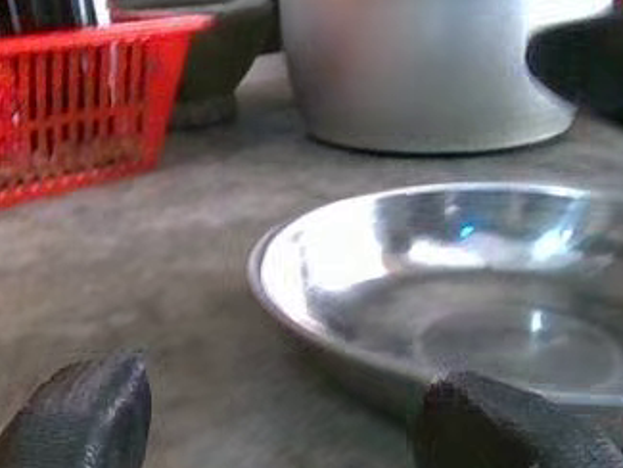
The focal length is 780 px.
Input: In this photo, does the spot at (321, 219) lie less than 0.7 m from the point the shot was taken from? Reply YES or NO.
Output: YES
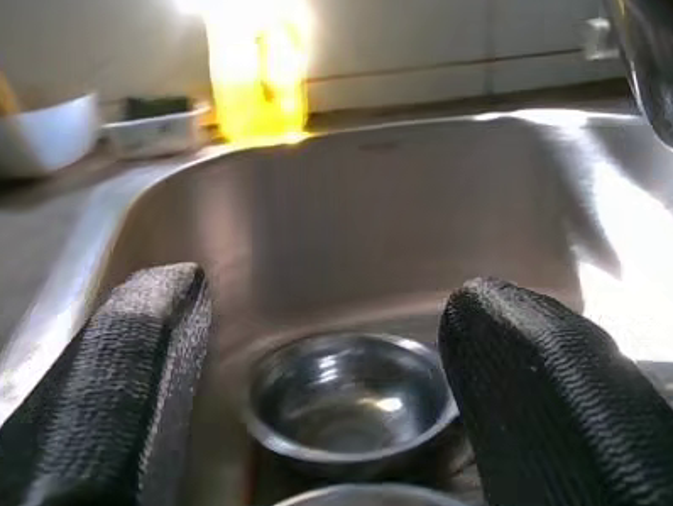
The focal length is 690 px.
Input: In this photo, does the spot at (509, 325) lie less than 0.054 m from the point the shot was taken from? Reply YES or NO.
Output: NO
